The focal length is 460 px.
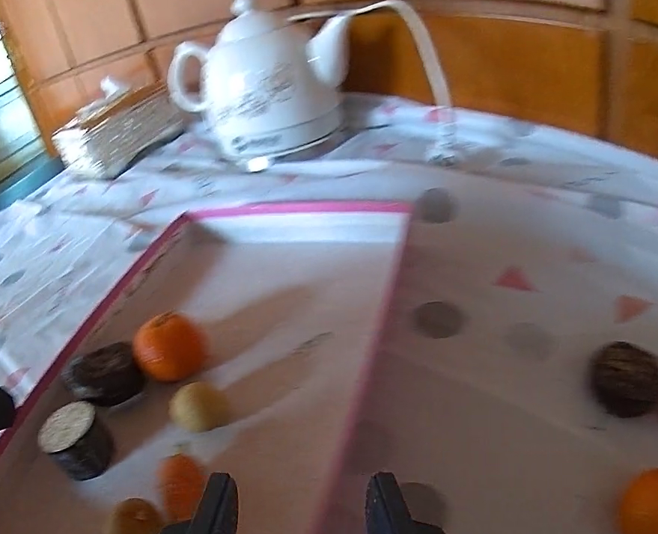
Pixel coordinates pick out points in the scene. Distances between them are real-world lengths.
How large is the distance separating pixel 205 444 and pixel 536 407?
16.8cm

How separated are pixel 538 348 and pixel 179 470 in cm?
19.8

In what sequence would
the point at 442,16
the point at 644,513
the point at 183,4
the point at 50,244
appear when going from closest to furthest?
1. the point at 644,513
2. the point at 442,16
3. the point at 50,244
4. the point at 183,4

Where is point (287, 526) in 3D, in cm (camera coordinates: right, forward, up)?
(-1.6, 16.9, -10.7)

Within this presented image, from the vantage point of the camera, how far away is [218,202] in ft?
1.382

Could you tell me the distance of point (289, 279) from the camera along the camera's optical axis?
311 millimetres

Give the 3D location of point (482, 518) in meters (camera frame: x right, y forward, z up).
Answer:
(0.067, 0.165, -0.102)

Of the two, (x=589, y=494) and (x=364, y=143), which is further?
(x=364, y=143)

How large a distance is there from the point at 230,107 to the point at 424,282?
299 millimetres

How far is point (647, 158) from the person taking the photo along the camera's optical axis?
1.184 ft

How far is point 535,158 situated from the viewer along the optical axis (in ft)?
1.365

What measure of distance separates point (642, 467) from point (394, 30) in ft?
1.603

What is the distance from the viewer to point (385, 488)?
0.100m

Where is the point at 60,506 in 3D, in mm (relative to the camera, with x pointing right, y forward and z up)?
(-142, 187, -120)

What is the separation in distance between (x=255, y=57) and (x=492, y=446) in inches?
16.40

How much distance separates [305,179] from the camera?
1.342ft

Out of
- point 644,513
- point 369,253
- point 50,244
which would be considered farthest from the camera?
point 50,244

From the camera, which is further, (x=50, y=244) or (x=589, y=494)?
(x=50, y=244)

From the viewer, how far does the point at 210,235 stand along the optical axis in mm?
370

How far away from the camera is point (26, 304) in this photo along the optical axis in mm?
374

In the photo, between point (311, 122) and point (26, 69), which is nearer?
point (311, 122)

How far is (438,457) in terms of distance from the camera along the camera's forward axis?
192 millimetres

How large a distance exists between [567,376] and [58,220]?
58.8 cm
